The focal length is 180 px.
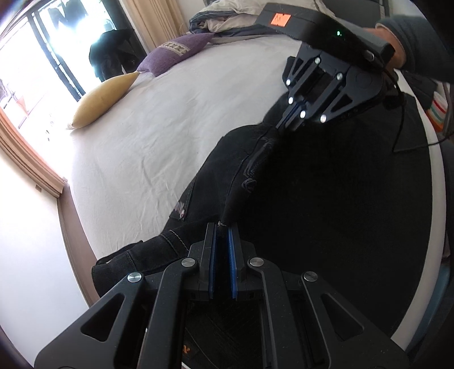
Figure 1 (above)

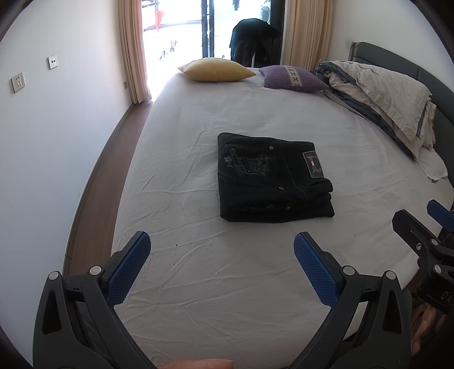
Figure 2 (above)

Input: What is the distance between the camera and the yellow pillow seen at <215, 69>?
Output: Roughly 87.7 centimetres
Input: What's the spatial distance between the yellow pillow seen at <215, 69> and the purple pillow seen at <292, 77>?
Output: Roughly 47.9 centimetres
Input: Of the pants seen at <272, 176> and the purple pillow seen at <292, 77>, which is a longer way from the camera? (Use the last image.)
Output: The purple pillow
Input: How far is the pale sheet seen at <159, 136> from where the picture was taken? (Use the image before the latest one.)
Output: Roughly 37.4 centimetres
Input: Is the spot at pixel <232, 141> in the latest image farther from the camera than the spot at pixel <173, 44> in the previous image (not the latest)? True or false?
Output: False
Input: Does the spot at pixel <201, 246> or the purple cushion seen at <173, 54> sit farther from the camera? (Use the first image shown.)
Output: The purple cushion seen at <173, 54>
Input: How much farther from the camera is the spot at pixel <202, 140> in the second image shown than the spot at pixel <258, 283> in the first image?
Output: 47.8 centimetres
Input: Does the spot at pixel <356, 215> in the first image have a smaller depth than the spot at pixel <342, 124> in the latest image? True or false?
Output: True
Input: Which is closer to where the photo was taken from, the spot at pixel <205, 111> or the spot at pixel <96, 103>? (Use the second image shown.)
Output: The spot at pixel <205, 111>
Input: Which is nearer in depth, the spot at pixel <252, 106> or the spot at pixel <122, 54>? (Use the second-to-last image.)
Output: The spot at pixel <252, 106>
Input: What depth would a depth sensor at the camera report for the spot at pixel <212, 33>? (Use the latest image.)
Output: Roughly 184.4 centimetres
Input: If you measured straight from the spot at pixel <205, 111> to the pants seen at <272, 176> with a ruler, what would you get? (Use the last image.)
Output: Roughly 42.1 centimetres
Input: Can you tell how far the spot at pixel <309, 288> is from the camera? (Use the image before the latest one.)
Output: Roughly 5.7 centimetres
